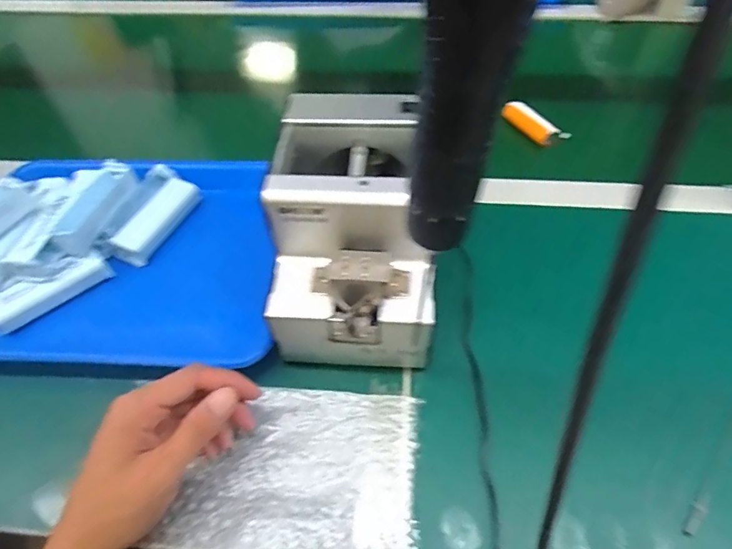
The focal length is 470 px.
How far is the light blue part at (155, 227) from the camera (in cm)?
49.8
